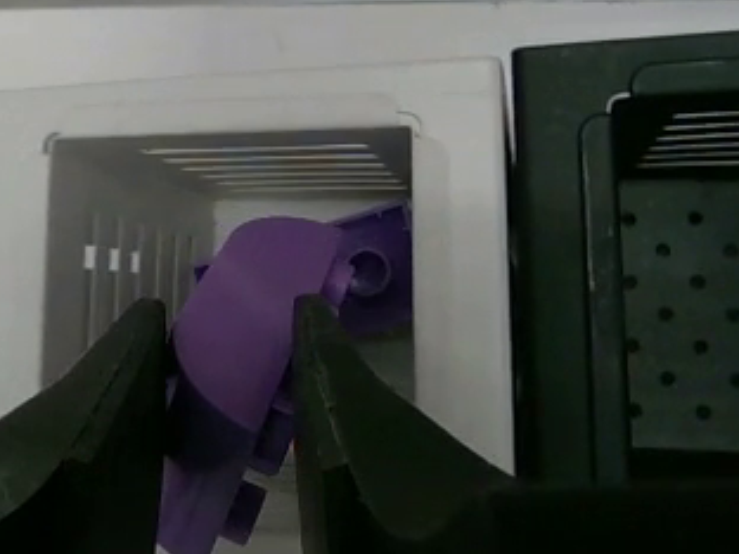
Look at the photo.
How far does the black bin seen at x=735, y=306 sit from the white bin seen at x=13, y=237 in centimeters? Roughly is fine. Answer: 19 centimeters
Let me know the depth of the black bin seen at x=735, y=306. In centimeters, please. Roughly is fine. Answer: 26 centimeters
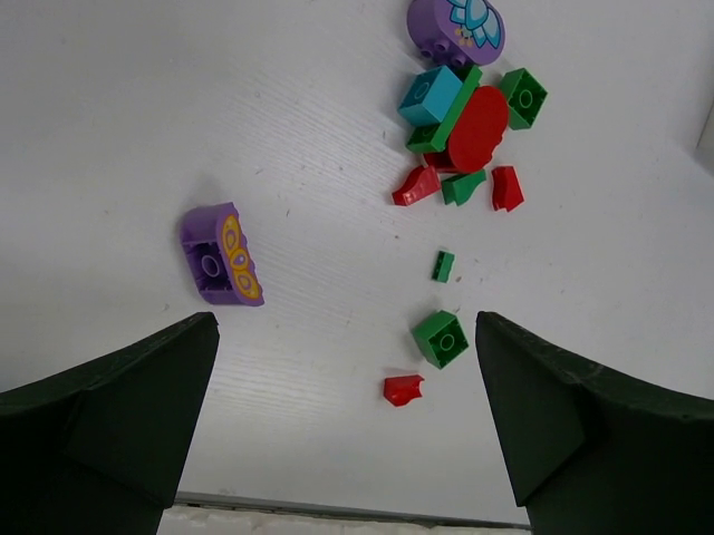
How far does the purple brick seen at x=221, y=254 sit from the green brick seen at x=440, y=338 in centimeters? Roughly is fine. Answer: 18 centimeters
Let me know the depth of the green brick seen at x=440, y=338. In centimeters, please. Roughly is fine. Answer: 34 centimeters
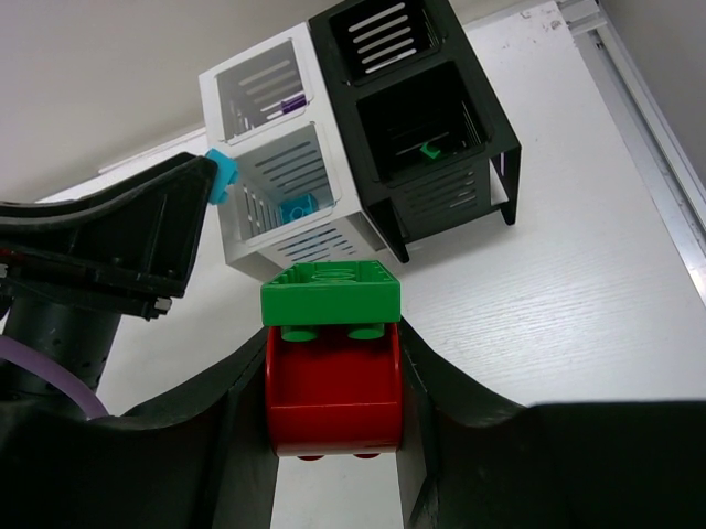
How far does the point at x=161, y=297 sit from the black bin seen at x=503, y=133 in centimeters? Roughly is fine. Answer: 23 centimeters
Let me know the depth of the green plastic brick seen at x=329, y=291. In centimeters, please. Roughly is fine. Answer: 10 centimeters
